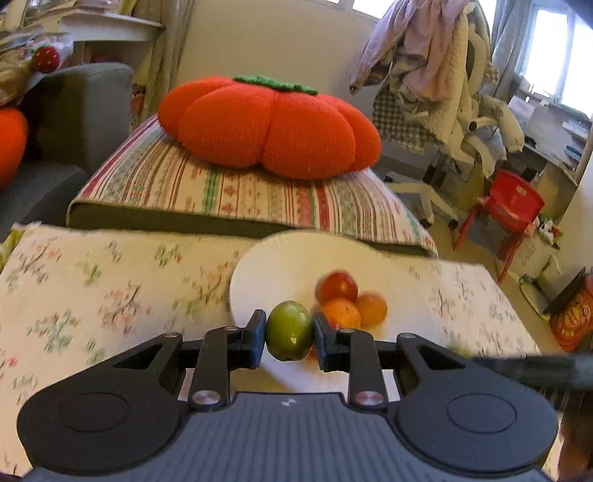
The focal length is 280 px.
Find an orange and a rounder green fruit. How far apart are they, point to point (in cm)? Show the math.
Orange: at (371, 305), depth ≈ 26.2 cm
Rounder green fruit: at (289, 327), depth ≈ 13.4 cm
Difference in the image plane ≈ 8.3 cm
Depth difference = 26.2 − 13.4 = 12.8 cm
Distance = √(difference in the image plane² + depth difference²) = √(8.3² + 12.8²) = 15.3 cm
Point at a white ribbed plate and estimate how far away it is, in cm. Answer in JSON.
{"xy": [282, 268], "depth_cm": 28.5}
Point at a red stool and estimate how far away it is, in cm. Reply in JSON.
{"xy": [513, 203], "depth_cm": 96.3}
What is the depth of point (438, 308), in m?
0.346
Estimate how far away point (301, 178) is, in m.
0.357
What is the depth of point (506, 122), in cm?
82.6
